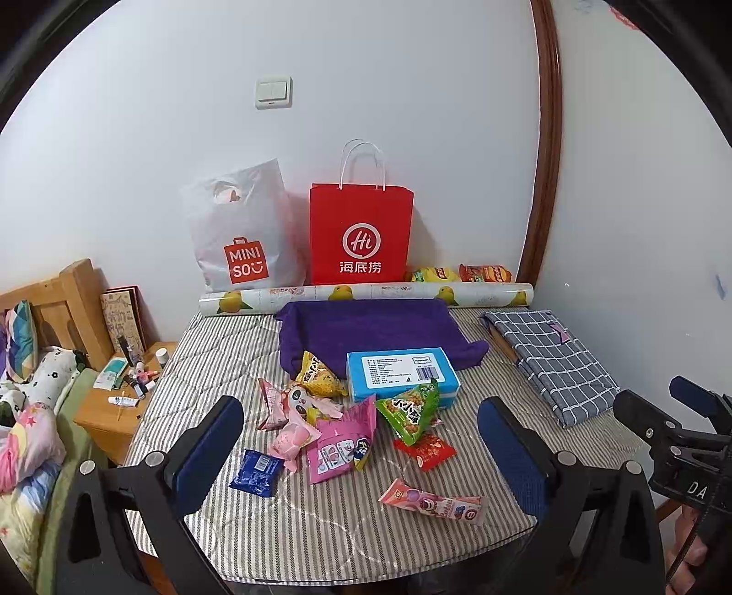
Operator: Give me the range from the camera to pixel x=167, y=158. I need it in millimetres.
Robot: Roughly 513 millimetres.
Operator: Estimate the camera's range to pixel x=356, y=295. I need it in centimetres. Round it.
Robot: Roughly 62 centimetres.
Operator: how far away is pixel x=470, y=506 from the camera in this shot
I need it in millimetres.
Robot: Roughly 240 millimetres.
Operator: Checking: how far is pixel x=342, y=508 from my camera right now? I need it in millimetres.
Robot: Roughly 270 millimetres.
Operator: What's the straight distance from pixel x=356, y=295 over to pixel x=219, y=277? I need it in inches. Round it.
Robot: Roughly 12 inches.
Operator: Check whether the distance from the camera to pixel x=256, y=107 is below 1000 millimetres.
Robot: Yes.
